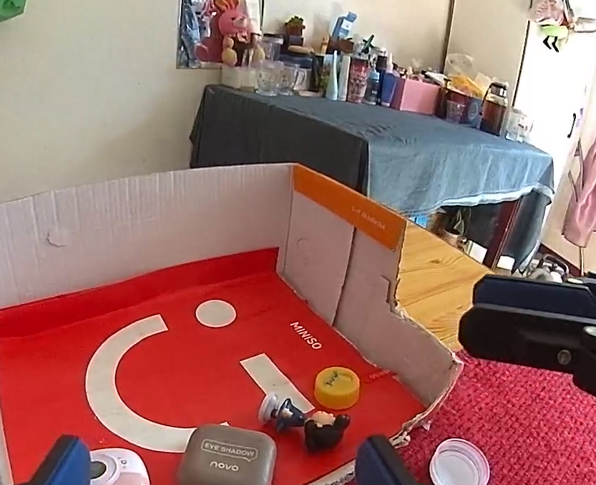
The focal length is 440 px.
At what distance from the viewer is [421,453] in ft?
0.82

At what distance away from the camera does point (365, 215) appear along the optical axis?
310 millimetres

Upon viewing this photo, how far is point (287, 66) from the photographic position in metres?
1.30

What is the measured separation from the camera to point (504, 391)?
0.32m

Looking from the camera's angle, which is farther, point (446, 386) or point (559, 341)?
point (446, 386)

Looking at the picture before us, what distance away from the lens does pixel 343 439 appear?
247 millimetres

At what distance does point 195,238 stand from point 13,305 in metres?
0.15

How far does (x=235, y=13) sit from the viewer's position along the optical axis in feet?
4.00

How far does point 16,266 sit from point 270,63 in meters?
1.17

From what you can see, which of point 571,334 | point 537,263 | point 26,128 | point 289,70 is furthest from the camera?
point 537,263

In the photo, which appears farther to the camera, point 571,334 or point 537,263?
point 537,263

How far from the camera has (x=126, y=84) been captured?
115.0cm

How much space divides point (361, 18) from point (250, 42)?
56.4cm

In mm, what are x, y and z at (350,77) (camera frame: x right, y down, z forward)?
(187, -545, 1370)

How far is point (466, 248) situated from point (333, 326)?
1.68 meters

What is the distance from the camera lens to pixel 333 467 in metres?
0.23

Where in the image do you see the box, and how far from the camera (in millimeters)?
[150, 217], 321 millimeters

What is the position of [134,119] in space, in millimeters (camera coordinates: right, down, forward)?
(-470, -383, 1218)
